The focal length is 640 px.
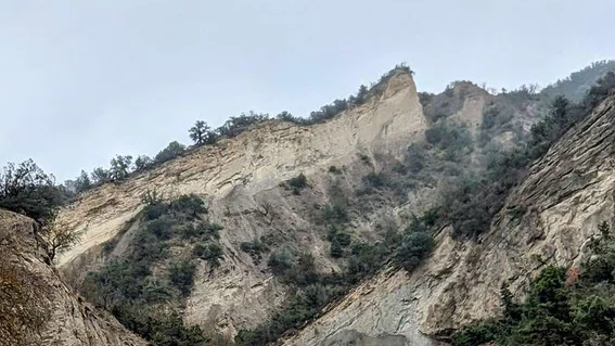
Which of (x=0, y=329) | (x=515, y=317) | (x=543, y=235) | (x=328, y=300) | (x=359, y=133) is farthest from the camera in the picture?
(x=359, y=133)

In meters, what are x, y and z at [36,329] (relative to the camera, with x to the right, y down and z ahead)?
(-8.12, 4.65, 17.79)

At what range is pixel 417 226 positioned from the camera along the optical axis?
5130 centimetres

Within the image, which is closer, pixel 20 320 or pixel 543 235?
pixel 20 320

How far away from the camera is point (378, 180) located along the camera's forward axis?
239 ft

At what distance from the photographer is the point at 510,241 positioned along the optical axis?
133ft

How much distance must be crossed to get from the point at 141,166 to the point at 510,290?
141 feet

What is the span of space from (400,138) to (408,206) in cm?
1278

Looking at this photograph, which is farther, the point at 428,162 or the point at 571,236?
the point at 428,162

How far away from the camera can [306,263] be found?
59333mm

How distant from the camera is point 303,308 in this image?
52.6m

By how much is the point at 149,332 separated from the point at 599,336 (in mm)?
27906

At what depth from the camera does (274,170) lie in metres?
67.7

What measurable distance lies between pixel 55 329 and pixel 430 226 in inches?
1138

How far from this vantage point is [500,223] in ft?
139

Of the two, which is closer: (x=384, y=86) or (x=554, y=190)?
(x=554, y=190)

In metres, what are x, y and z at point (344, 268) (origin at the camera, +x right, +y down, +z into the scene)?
(3.23, 9.17, 60.88)

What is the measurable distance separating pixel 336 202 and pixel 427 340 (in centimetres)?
2922

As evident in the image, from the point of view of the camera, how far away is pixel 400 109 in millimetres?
82733

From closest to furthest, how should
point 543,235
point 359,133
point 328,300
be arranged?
point 543,235 → point 328,300 → point 359,133

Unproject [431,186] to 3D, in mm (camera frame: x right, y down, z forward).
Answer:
(13159, 1800, 73861)

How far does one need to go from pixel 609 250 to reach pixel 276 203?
1452 inches

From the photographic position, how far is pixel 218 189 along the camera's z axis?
63.3 meters
